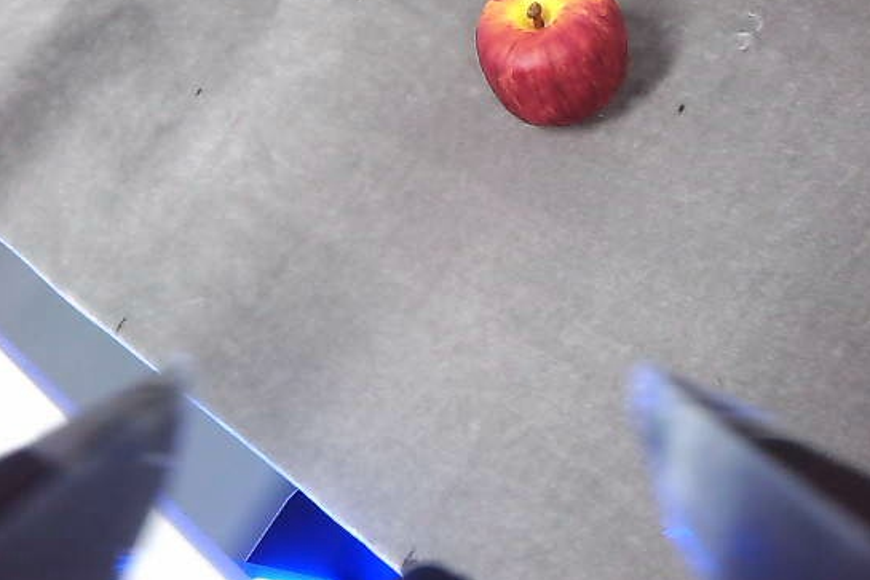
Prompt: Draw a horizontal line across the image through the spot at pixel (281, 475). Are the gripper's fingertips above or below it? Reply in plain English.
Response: The gripper's fingertips appear above the spot at pixel (281, 475) in the image.

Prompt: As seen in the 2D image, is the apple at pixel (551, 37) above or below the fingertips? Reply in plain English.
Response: The apple at pixel (551, 37) appears above the fingertips in the 2D image.

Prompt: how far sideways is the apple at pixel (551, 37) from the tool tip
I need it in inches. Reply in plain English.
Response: For the fingers to line up with the apple at pixel (551, 37), the hand should shift 2.4 inches to the right.

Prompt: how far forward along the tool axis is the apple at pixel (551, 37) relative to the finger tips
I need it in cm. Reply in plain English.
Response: The fingertips would come level with the apple at pixel (551, 37) after a forward move of 21.5 centimeters.

